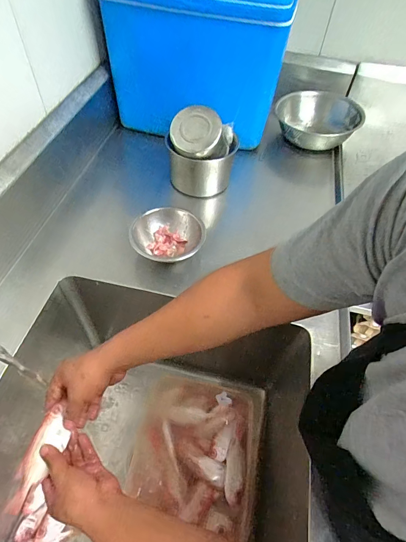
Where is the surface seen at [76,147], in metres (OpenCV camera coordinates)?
(-0.309, -0.301, 0.803)

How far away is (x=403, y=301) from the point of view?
0.261 metres

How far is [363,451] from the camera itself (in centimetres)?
30.2

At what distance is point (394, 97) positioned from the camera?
1.103 m

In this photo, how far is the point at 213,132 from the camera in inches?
29.27

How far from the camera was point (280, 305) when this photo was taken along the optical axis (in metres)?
0.385

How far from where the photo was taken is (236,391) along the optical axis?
80.2cm

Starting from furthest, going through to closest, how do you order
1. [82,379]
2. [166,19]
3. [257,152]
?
[257,152] > [166,19] > [82,379]

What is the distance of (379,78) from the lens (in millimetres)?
1026

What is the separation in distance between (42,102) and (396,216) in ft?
2.483

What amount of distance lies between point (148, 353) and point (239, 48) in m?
0.832

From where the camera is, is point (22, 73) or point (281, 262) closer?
point (281, 262)

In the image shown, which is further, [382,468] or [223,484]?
[223,484]

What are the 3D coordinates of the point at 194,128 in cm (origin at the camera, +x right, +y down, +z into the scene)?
(-1.9, -31.4, 72.4)

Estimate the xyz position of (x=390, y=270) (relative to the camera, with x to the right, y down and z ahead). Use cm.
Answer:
(14.9, 0.0, 26.0)

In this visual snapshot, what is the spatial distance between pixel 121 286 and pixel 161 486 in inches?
16.67

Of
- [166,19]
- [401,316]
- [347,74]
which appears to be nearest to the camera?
[401,316]

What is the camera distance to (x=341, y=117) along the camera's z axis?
3.307 ft

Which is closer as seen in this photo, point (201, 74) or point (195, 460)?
point (195, 460)

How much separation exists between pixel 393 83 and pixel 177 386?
3.722 feet

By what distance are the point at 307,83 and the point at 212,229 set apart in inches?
24.97

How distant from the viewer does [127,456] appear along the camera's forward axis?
0.783m

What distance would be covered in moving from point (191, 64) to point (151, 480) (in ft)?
3.596
